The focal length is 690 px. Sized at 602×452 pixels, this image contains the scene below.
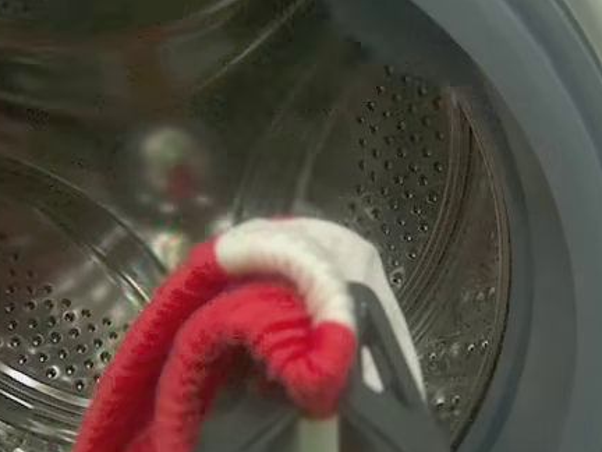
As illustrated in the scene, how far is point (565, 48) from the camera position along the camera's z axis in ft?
0.511

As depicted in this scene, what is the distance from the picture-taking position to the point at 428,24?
17.1 centimetres

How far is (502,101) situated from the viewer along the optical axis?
0.177 metres

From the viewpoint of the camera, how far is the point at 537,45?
0.511 ft

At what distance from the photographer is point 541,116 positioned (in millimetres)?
163

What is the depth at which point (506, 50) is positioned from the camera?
0.156m

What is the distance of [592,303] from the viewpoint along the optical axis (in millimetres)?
185

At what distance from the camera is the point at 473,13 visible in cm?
15.2

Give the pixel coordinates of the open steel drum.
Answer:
(10, 211)

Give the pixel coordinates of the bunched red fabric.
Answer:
(204, 363)
